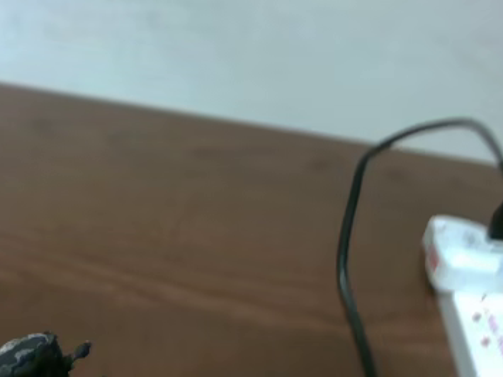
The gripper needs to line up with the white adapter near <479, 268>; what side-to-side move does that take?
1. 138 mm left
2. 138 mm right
2
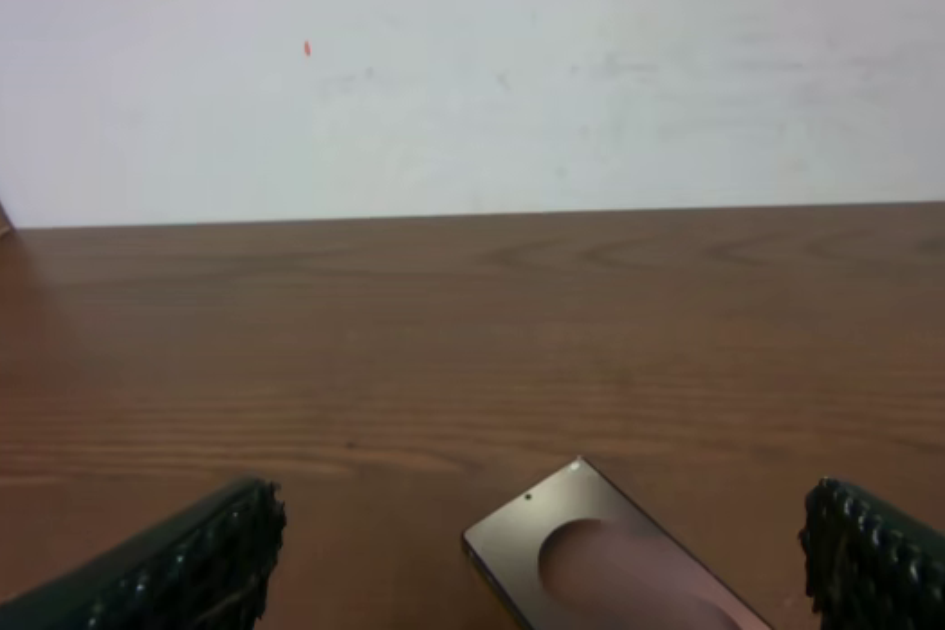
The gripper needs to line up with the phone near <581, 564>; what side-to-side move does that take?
16 mm right
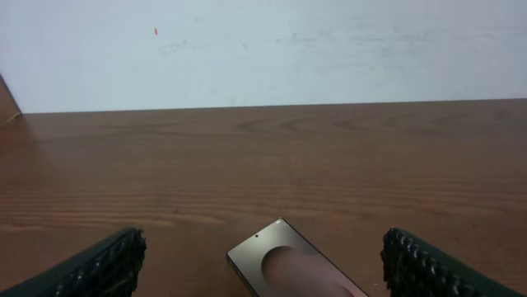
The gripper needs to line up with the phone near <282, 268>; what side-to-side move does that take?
17 mm right
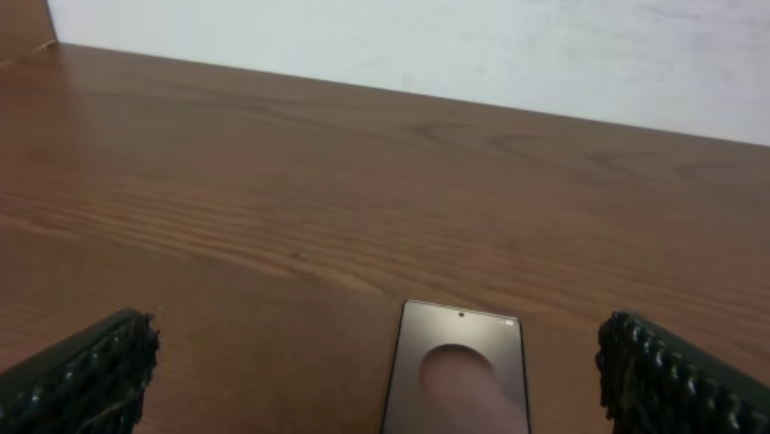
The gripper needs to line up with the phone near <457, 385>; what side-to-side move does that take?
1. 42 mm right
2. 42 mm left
1
